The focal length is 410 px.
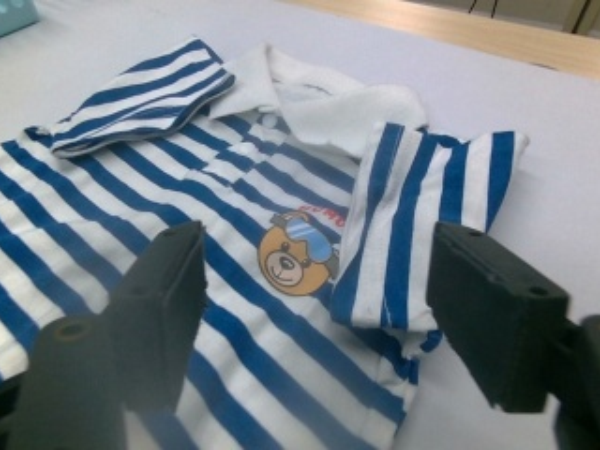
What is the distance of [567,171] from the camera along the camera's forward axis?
204 millimetres

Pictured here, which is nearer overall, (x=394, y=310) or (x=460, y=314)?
(x=460, y=314)

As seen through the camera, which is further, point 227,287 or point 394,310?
point 227,287

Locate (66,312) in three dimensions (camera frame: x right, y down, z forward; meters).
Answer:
(-0.096, 0.036, 0.162)

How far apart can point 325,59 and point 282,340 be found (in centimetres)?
21.4

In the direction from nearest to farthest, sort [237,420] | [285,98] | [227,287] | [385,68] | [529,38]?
1. [237,420]
2. [227,287]
3. [285,98]
4. [385,68]
5. [529,38]

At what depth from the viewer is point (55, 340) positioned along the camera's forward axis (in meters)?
0.060

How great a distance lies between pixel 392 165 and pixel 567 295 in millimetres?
130

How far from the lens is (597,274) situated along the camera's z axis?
16.6cm

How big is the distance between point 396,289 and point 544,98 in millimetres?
175

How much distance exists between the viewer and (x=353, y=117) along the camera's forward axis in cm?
21.3

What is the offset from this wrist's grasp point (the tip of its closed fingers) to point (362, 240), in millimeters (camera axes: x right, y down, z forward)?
(22, 0, 56)

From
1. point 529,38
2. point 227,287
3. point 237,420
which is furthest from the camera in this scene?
point 529,38

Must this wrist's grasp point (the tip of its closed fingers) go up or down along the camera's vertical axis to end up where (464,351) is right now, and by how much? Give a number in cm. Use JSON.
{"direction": "down", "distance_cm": 2.1}

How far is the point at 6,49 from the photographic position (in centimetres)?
33.6

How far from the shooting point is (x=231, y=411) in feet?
0.443

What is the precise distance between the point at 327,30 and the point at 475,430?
0.946ft

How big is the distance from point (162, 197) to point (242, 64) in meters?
0.114

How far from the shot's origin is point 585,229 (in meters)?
0.181

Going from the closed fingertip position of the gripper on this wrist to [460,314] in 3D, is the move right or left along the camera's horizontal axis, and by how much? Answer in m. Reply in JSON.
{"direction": "right", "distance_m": 0.031}

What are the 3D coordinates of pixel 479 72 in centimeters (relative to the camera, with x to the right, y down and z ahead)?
(11.6, -9.9, 26.8)

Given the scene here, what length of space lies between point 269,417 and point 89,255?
107 mm

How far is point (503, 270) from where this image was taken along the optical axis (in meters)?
0.077

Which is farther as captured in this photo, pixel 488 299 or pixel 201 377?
pixel 201 377

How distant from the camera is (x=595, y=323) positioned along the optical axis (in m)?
0.067

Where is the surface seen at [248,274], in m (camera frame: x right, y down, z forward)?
(-0.021, 0.021, 0.168)

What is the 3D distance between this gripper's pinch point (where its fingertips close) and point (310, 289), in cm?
5.4
